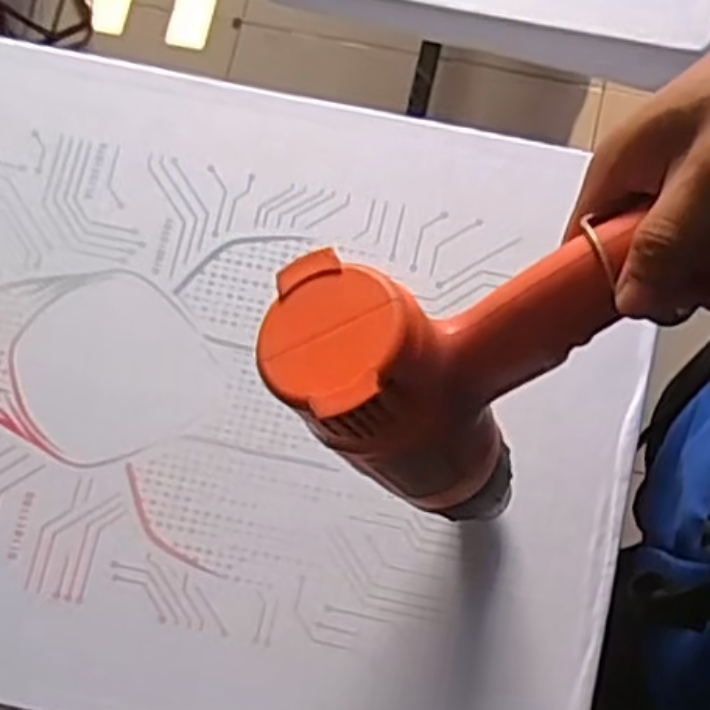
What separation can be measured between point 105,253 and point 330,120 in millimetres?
165

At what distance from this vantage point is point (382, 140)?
596mm

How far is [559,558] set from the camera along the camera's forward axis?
526mm

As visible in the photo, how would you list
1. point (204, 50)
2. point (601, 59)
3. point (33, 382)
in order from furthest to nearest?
1. point (204, 50)
2. point (601, 59)
3. point (33, 382)

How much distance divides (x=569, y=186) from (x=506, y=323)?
259mm

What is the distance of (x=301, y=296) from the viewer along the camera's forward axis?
35.0 centimetres

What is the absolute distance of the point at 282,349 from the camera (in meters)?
0.345

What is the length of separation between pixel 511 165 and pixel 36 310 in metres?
0.308

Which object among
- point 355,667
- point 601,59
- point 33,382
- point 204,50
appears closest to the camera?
point 355,667

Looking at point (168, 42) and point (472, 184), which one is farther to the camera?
point (168, 42)

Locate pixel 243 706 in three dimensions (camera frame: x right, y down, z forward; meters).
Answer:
(-0.063, 0.198, 0.503)

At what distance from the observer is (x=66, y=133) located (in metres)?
0.615

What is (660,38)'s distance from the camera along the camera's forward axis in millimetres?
611

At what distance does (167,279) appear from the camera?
0.584m

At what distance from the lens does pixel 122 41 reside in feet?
5.609

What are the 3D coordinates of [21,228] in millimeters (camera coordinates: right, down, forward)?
(-208, -77, 598)

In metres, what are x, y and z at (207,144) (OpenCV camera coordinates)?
(-0.093, -0.131, 0.609)

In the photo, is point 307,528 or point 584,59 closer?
point 307,528

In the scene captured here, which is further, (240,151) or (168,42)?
(168,42)

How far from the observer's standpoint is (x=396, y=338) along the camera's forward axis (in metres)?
0.330

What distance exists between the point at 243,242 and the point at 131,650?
0.255m

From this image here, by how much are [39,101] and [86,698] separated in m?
0.376

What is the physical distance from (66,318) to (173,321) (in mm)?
66
